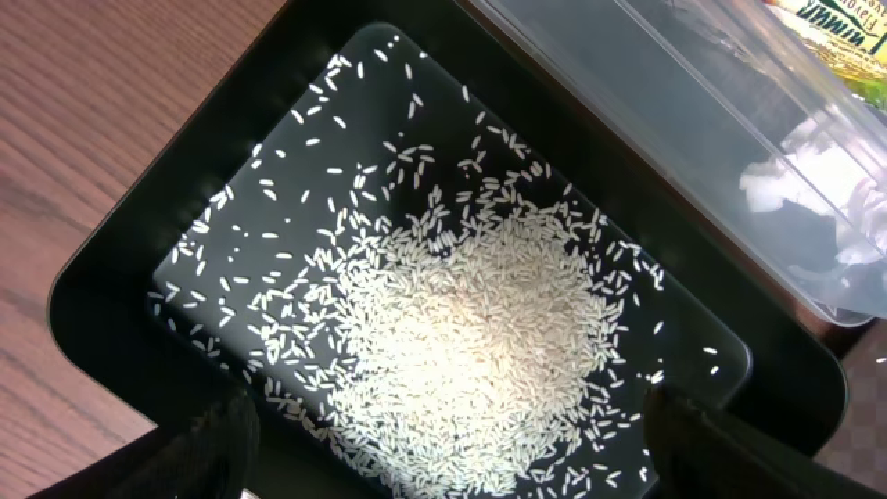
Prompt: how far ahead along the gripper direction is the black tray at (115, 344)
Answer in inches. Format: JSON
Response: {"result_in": 3.2}

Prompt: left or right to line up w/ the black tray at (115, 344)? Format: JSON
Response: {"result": "left"}

